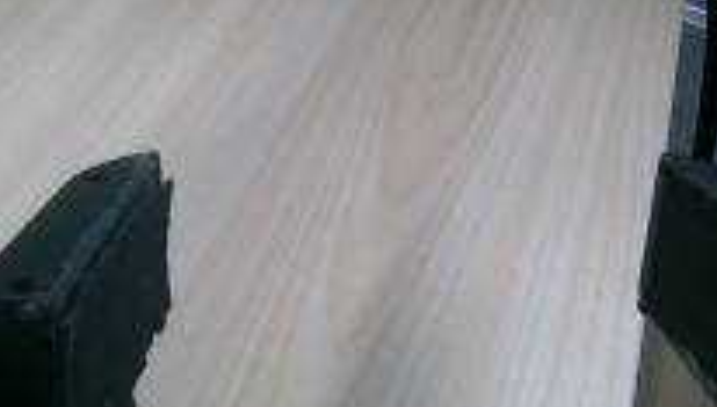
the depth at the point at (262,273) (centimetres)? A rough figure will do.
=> The camera is 18 cm from the point at (262,273).
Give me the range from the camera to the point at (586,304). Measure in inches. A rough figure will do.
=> The camera is 8 in from the point at (586,304).
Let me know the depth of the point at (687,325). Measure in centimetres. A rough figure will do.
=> Around 10 cm.
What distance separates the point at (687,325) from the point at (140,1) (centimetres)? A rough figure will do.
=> Best guess: 19 cm.
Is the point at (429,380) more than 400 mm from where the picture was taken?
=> No.
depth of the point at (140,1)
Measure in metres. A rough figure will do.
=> Depth: 0.23 m.
